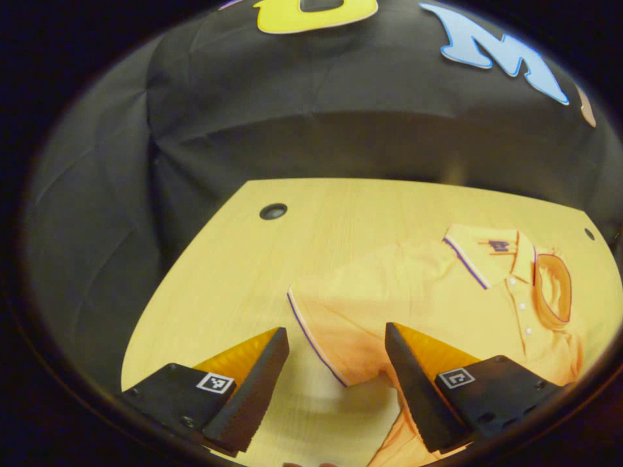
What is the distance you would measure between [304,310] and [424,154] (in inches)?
16.93

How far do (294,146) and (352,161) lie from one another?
144 millimetres

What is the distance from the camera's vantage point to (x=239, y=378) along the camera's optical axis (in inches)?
2.93

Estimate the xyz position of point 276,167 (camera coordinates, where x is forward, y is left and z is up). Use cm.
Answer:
(50.4, 9.2, 19.1)

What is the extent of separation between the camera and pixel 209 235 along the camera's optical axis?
36.7cm

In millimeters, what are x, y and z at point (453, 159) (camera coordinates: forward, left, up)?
(365, -319, 198)

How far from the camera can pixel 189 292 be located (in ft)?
0.867

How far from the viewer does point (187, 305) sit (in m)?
0.245

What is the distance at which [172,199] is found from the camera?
65.0cm

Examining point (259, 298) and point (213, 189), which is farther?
point (213, 189)

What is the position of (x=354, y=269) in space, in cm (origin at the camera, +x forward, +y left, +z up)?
(26.9, -5.7, -5.5)

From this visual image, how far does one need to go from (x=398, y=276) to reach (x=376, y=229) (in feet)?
0.358

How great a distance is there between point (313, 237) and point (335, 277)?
0.095 m

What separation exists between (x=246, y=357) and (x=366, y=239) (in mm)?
260

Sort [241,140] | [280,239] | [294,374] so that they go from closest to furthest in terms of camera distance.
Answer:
[294,374]
[280,239]
[241,140]

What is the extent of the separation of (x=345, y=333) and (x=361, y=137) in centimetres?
42.3

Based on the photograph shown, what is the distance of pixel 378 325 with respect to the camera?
0.653ft

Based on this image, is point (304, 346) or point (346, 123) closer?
point (304, 346)

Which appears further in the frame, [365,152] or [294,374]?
[365,152]

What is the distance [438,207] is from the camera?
352 millimetres

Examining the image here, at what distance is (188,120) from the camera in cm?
45.3

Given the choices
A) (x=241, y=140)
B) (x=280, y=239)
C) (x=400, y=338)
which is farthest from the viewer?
(x=241, y=140)

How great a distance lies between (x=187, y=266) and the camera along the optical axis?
0.307m
